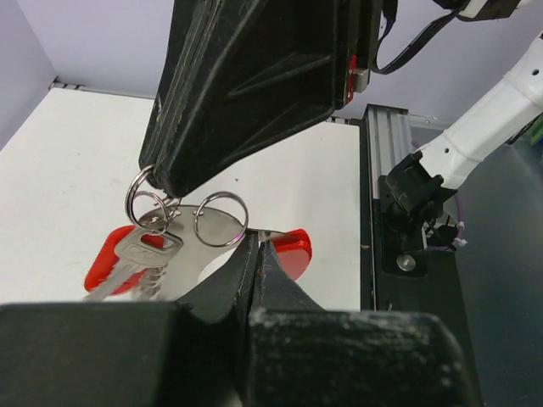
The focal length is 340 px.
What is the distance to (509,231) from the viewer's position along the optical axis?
59.3 cm

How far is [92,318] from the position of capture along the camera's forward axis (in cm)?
3.3

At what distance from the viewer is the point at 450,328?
493 millimetres

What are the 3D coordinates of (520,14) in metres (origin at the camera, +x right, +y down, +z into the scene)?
(0.423, -0.325, 0.558)

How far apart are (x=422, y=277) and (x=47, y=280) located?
0.587m

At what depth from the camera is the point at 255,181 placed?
0.626 meters

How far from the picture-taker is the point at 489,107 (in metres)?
0.391

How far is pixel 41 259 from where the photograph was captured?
51.9 cm

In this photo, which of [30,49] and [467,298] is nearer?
[467,298]

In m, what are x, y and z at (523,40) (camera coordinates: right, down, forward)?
(0.455, -0.299, 0.591)

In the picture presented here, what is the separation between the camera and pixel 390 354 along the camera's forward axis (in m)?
0.031

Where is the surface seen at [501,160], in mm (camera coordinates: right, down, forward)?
(484, -98, 690)

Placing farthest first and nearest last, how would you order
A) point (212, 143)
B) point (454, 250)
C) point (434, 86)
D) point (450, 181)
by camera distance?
point (434, 86) > point (454, 250) > point (450, 181) > point (212, 143)

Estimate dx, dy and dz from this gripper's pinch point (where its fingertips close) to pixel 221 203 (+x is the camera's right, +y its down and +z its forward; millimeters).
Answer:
(-82, -23, 456)

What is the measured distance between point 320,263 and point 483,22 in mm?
508

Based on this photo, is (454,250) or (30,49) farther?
(30,49)

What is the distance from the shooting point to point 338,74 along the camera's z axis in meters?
0.130

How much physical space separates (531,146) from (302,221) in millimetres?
551

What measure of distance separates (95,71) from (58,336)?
34.78 inches

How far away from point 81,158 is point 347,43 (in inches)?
25.46

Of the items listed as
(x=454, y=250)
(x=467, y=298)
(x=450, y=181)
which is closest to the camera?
(x=450, y=181)

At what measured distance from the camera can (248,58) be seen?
106 millimetres

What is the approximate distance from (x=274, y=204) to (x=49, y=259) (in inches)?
14.75

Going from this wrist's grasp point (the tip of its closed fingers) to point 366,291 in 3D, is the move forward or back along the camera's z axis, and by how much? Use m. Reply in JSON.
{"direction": "forward", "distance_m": 0.373}

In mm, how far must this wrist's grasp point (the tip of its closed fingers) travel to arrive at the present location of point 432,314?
458

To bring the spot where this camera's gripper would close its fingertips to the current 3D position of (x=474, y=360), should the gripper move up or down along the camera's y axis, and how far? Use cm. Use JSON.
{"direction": "down", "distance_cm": 20.2}

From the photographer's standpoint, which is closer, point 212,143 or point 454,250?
point 212,143
